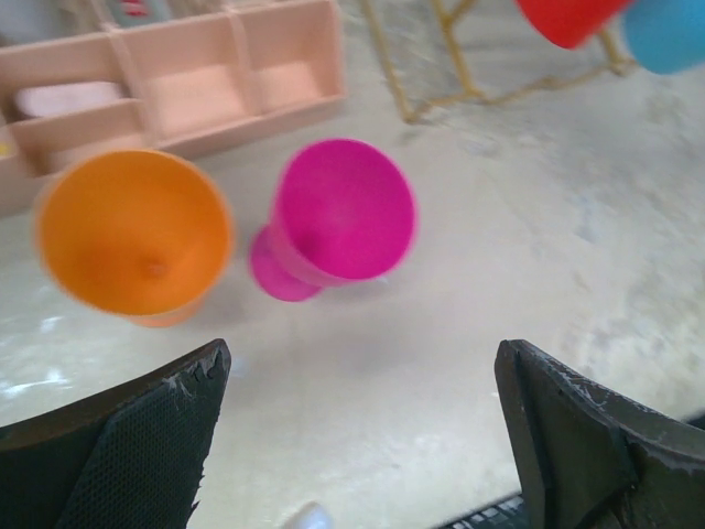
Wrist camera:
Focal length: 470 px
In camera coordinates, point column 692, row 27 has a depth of 0.299m.
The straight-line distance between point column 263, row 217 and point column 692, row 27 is 0.351m.
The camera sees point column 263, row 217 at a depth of 0.422m.
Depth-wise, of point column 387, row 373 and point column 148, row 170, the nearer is point column 148, row 170.
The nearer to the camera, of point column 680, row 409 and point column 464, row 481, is point column 464, row 481.
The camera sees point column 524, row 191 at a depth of 0.520m.
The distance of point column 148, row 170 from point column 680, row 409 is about 0.626m.
